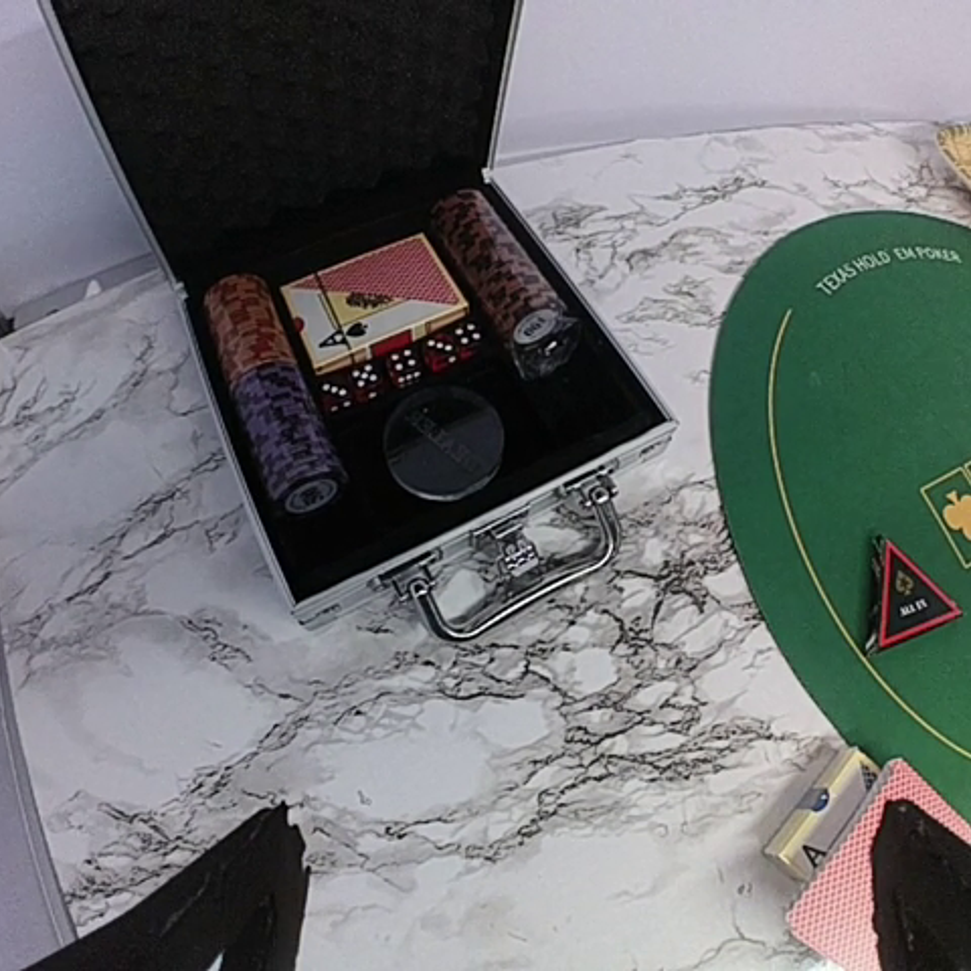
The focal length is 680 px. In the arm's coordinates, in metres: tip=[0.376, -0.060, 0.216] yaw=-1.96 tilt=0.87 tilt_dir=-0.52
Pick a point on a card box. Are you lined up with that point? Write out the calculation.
Card box: at (820, 810)
Where the gripper would land, going straight down: (519, 813)
Offset right in the image ≈ 0.136 m
Offset up in the image ≈ -0.006 m
Image right, in the arm's axes = (cos(yaw), sin(yaw)) = (cos(-1.96), sin(-1.96)) = (-0.379, -0.925)
Image up, in the arm's axes = (-sin(yaw), cos(yaw)) = (0.925, -0.379)
Move = offset right × image right + offset up × image up = 0.136 × (-0.379, -0.925) + (-0.006) × (0.925, -0.379) = (-0.057, -0.124) m
Goal = tip + move = (0.376, -0.060) + (-0.057, -0.124) = (0.319, -0.184) m
Distance to move = √((-0.057)² + (-0.124)²) = 0.136 m
Lined up (within 0.02 m)? 0.136 ≥ 0.02, so no
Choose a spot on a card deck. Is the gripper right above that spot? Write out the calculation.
Card deck: at (375, 300)
Where the gripper would land, going straight down: (519, 813)
Offset right in the image ≈ -0.086 m
Offset up in the image ≈ 0.255 m
Image right, in the arm's axes = (cos(yaw), sin(yaw)) = (cos(-1.96), sin(-1.96)) = (-0.379, -0.925)
Image up, in the arm's axes = (-sin(yaw), cos(yaw)) = (0.925, -0.379)
Move = offset right × image right + offset up × image up = -0.086 × (-0.379, -0.925) + 0.255 × (0.925, -0.379) = (0.268, -0.017) m
Goal = tip + move = (0.376, -0.060) + (0.268, -0.017) = (0.644, -0.077) m
Distance to move = √(0.268² + (-0.017)²) = 0.269 m
Lined up (within 0.02 m)? 0.269 ≥ 0.02, so no
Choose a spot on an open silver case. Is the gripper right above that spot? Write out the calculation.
Open silver case: at (450, 442)
Where the gripper would land, going straight down: (519, 813)
Offset right in the image ≈ -0.038 m
Offset up in the image ≈ 0.177 m
Image right, in the arm's axes = (cos(yaw), sin(yaw)) = (cos(-1.96), sin(-1.96)) = (-0.379, -0.925)
Image up, in the arm's axes = (-sin(yaw), cos(yaw)) = (0.925, -0.379)
Move = offset right × image right + offset up × image up = -0.038 × (-0.379, -0.925) + 0.177 × (0.925, -0.379) = (0.178, -0.032) m
Goal = tip + move = (0.376, -0.060) + (0.178, -0.032) = (0.554, -0.092) m
Distance to move = √(0.178² + (-0.032)²) = 0.181 m
Lined up (within 0.02 m)? 0.181 ≥ 0.02, so no
